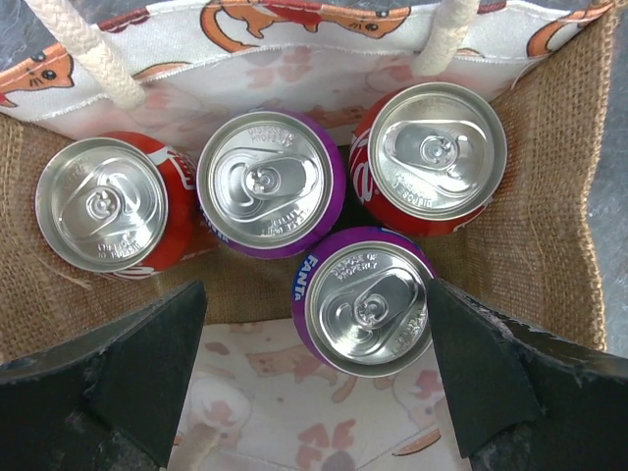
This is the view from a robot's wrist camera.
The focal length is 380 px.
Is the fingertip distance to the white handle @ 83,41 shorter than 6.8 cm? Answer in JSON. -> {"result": false}
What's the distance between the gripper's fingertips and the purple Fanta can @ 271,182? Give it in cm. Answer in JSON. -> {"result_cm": 4.3}
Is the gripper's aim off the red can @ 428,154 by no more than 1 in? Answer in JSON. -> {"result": false}
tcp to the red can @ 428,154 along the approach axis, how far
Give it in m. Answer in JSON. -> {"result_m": 0.036}
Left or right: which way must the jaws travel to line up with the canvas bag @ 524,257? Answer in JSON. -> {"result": "right"}
